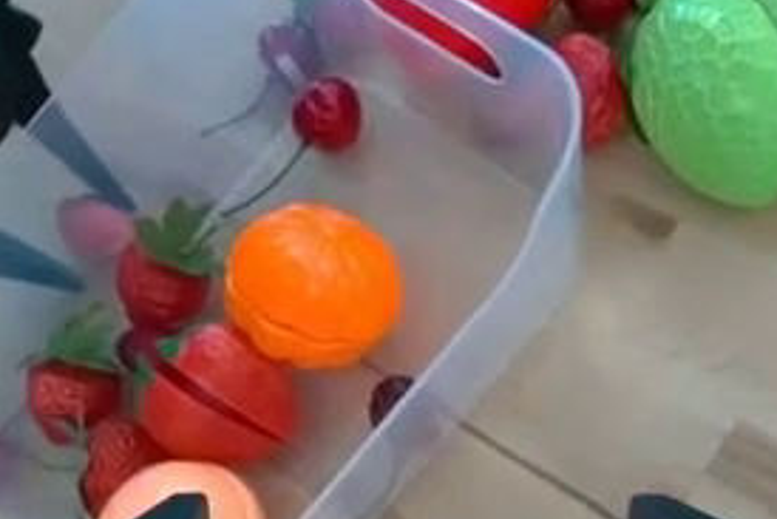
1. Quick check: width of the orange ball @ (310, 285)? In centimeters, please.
5.2 cm.
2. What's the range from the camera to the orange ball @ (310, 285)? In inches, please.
10.2 in.
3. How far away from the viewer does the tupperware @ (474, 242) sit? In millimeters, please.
296 mm.
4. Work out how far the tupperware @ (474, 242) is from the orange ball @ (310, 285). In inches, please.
2.6 in.
